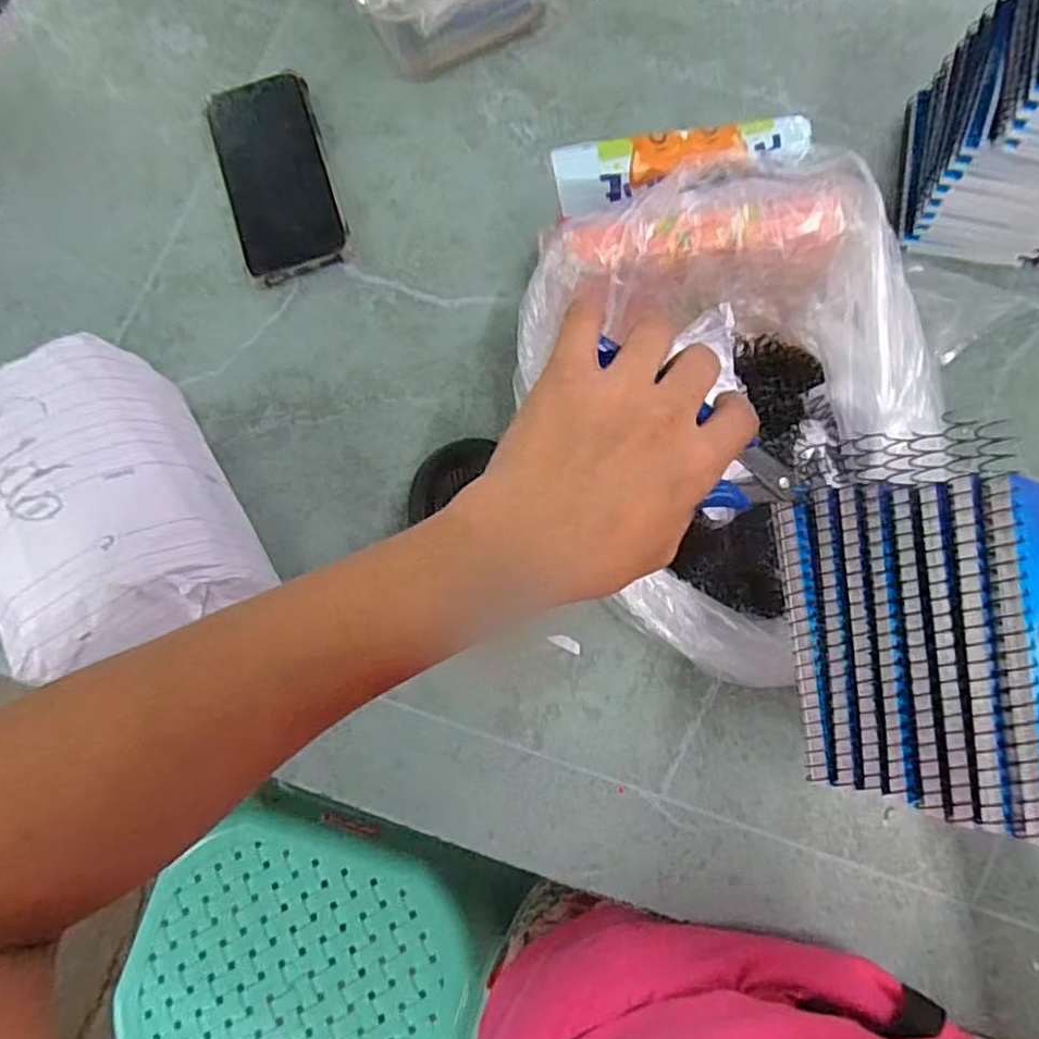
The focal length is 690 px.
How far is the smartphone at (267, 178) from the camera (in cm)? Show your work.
Edge pixels: (250, 82), (302, 273)
True size across the view: about 15.2 cm
Apparent size = sqrt((302 - 250)^2 + (273 - 82)^2) = 198 px
Distance from the camera = focal length * true size / apparent size = 690 * 15.2 / 198 = 53.0 cm
